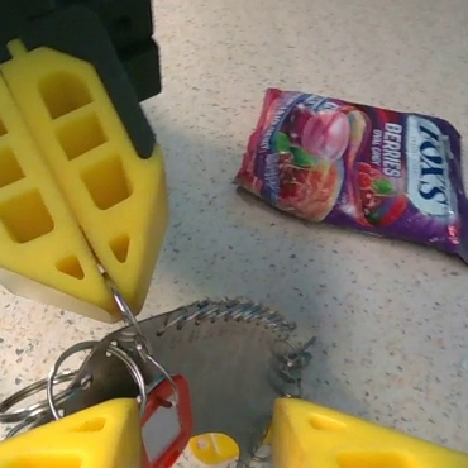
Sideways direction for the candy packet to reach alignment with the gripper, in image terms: left.
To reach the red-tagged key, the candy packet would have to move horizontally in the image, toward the left.
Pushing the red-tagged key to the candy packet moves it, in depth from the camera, farther
